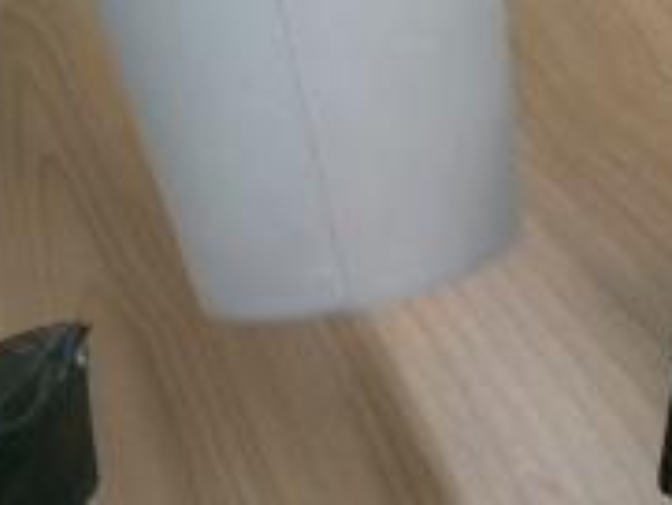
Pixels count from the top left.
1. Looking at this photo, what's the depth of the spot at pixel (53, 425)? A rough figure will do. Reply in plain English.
The distance between the lens and the spot at pixel (53, 425) is 8 centimetres.
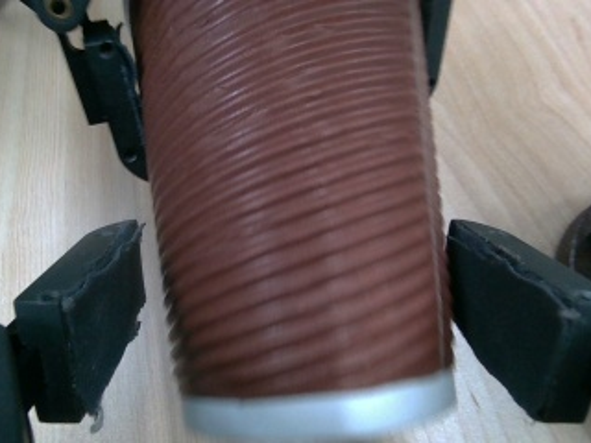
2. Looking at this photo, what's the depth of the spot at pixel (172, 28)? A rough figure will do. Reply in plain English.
The distance between the lens and the spot at pixel (172, 28) is 8 centimetres.
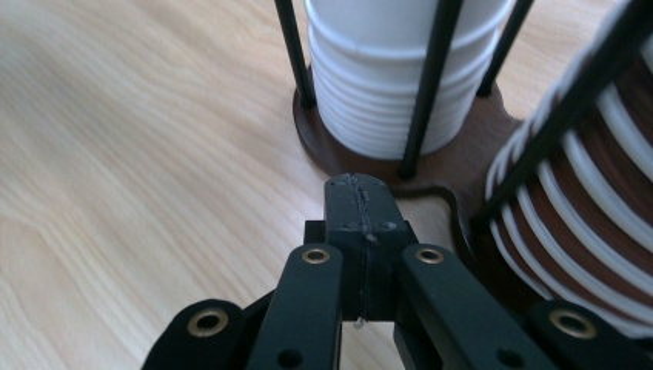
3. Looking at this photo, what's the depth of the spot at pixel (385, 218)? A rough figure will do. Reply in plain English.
The distance between the lens and the spot at pixel (385, 218) is 8 centimetres.
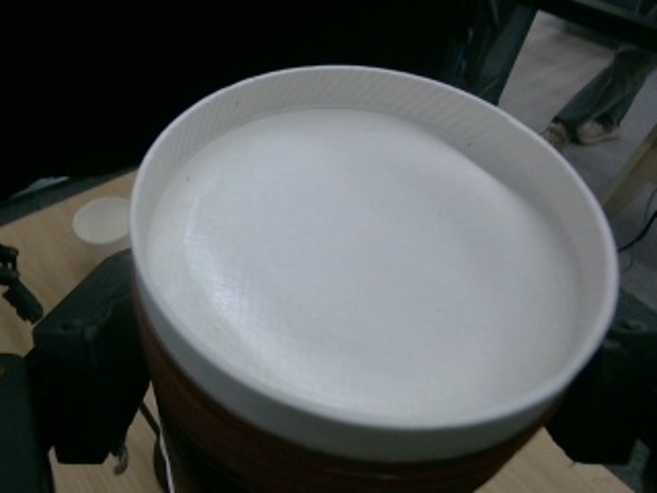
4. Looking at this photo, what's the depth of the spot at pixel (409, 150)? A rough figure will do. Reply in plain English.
The distance between the lens and the spot at pixel (409, 150) is 9 centimetres.
